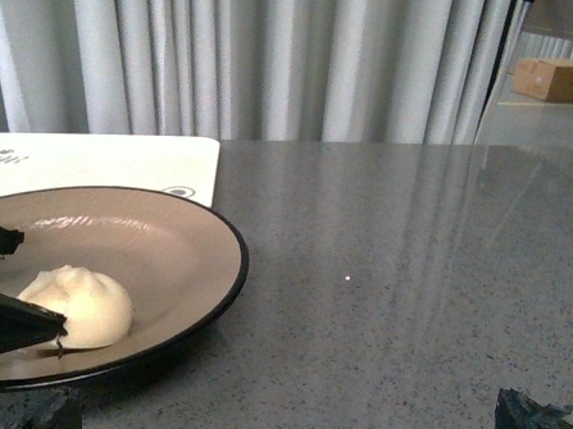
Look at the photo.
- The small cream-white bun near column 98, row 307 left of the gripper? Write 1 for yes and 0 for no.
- 1
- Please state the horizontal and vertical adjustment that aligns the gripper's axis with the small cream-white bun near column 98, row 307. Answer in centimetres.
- Left 7.0 cm, down 5.2 cm
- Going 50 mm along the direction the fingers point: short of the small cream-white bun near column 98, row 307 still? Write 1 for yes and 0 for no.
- 1
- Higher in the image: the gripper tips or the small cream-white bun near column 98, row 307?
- The small cream-white bun near column 98, row 307
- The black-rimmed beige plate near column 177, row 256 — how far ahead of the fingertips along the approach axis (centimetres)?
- 22.8 cm
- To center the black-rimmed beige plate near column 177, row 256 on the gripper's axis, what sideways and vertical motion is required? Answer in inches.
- Left 1.9 in, down 3.2 in
